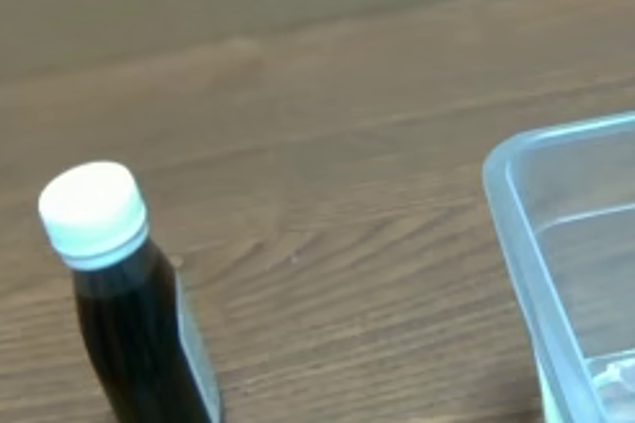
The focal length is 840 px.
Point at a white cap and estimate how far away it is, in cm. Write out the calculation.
Position in the image: (96, 220)
Edges: (47, 234), (141, 197)
Span in the image = sqrt((141 - 47)^2 + (234 - 197)^2) = 101 px
True span ≈ 2.9 cm
Depth = focal length * true span / span in the image = 840 * 2.9 / 101 = 24.1 cm
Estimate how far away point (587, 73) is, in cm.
48.9
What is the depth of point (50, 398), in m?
0.336
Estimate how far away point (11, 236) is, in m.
0.445
